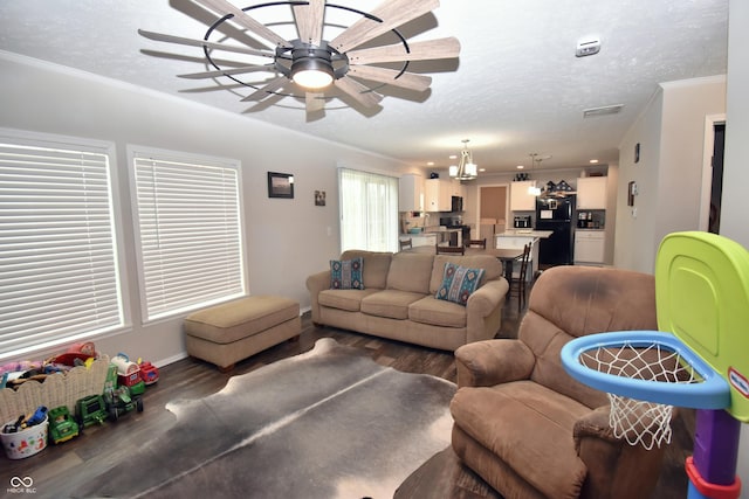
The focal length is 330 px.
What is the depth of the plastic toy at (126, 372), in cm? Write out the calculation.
Opposite edges: (122, 353), (134, 396)
Actual span ≈ 35.7 cm
Span in the image = √((134 - 122)² + (396 - 353)²) = 45 px
Depth = focal length · actual span / span in the image = 330 · 35.7 / 45 = 261.8 cm
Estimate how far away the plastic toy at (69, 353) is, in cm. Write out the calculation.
Opposite edges: (47, 363), (95, 347)
Actual span ≈ 37.2 cm
Span in the image = √((95 - 47)² + (363 - 347)²) = 51 px
Depth = focal length · actual span / span in the image = 330 · 37.2 / 51 = 240.7 cm
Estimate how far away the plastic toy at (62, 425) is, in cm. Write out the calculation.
Opposite edges: (62, 405), (62, 443)
Actual span ≈ 24.4 cm
Span in the image = 443 - 405 = 38 px
Depth = focal length · actual span / span in the image = 330 · 24.4 / 38 = 211.9 cm
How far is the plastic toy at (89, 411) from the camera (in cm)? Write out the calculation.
Opposite edges: (90, 395), (90, 426)
Actual span ≈ 21.5 cm
Span in the image = 426 - 395 = 31 px
Depth = focal length · actual span / span in the image = 330 · 21.5 / 31 = 228.9 cm
